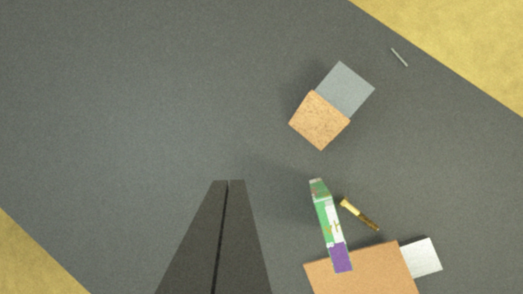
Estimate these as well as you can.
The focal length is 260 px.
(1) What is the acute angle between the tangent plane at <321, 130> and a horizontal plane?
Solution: approximately 52 deg
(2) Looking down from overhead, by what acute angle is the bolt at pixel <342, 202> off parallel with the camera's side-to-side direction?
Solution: approximately 38 deg
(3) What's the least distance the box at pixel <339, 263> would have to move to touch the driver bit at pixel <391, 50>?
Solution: approximately 0.20 metres
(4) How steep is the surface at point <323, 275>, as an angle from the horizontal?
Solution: approximately 9 deg
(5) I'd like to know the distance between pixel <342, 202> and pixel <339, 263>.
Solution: approximately 0.14 metres
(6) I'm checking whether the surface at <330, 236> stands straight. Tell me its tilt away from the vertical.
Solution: approximately 90 deg
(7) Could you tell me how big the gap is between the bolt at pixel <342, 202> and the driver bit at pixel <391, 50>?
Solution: approximately 0.20 metres
